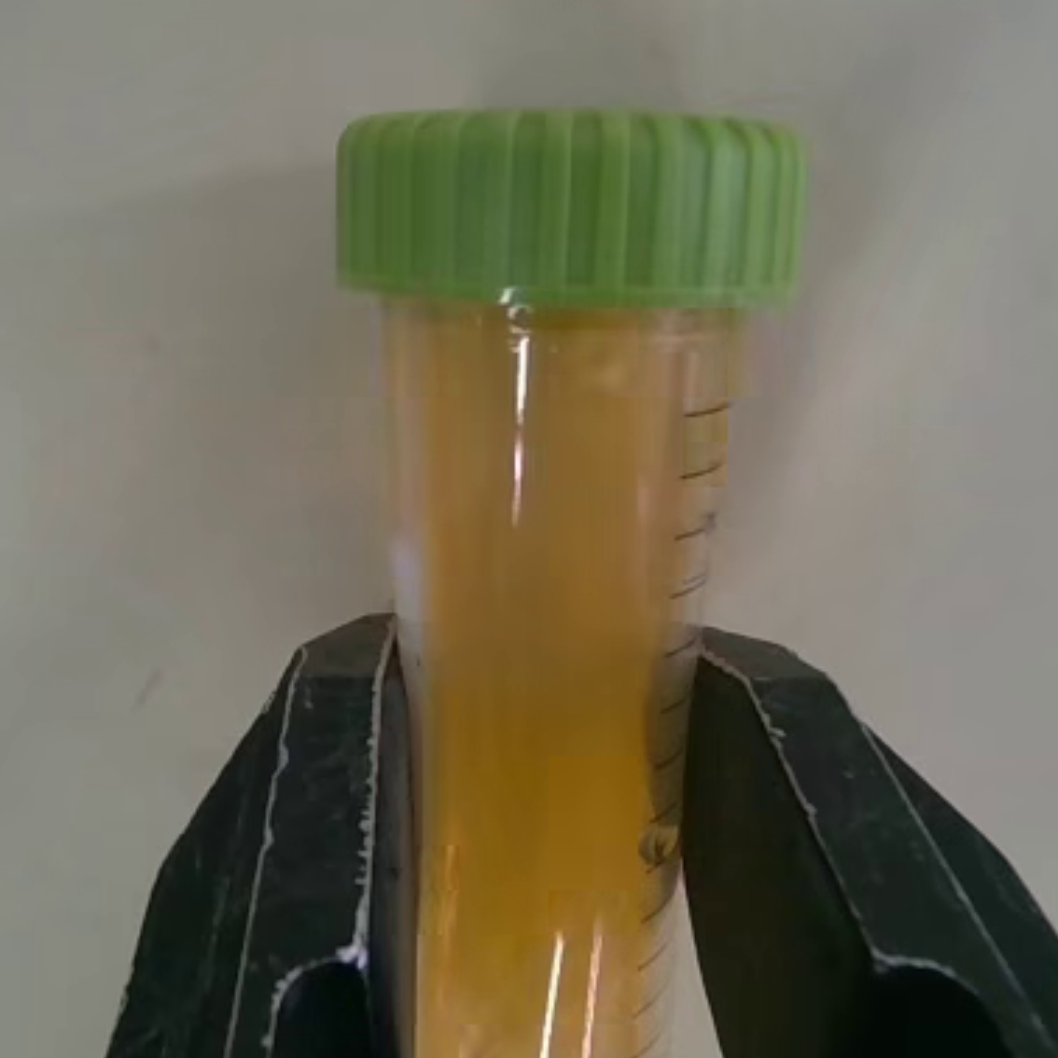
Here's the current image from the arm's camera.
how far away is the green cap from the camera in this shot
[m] 0.07 m
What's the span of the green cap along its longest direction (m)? 0.03 m
